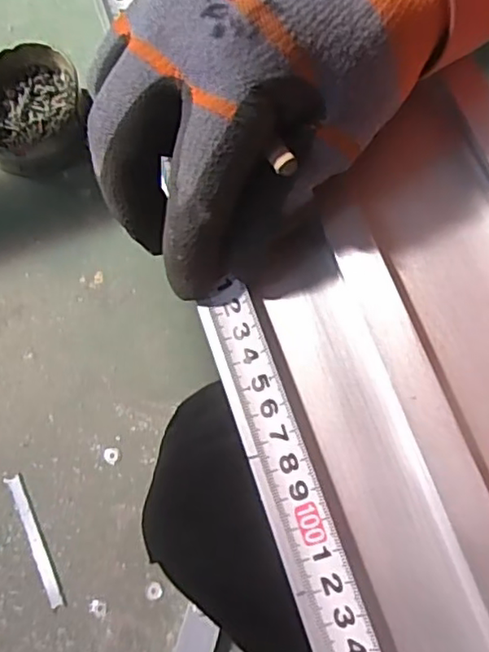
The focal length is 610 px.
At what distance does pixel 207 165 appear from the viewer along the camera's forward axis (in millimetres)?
184

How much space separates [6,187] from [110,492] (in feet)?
1.516

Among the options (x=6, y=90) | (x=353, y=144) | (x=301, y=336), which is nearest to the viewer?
(x=353, y=144)

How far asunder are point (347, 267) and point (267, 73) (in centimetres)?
7.7

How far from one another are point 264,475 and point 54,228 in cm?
74.6

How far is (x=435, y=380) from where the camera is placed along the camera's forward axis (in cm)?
21.1

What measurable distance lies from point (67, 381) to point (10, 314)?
0.128 m

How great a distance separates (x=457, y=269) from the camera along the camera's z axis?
231 mm

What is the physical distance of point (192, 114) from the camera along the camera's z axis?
0.597ft

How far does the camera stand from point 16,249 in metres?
0.862

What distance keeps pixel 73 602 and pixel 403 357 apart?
642mm

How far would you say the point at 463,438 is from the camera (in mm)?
205

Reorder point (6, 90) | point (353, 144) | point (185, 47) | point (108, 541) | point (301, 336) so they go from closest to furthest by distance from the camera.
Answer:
point (185, 47) → point (353, 144) → point (301, 336) → point (108, 541) → point (6, 90)

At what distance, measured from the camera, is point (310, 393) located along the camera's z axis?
0.220 meters

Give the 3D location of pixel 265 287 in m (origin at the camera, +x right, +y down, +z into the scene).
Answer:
(0.008, -0.015, 0.230)

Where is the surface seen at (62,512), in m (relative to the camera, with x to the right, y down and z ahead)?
(-0.218, 0.223, 0.748)

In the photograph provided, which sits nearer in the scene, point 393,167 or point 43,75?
point 393,167

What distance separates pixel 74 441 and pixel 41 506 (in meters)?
0.083

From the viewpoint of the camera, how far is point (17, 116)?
880 millimetres

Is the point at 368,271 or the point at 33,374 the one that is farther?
the point at 33,374

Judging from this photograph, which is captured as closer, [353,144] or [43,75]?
[353,144]

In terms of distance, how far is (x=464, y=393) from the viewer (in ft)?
0.709

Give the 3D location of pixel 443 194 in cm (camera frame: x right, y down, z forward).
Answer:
(7.8, -5.2, 23.8)
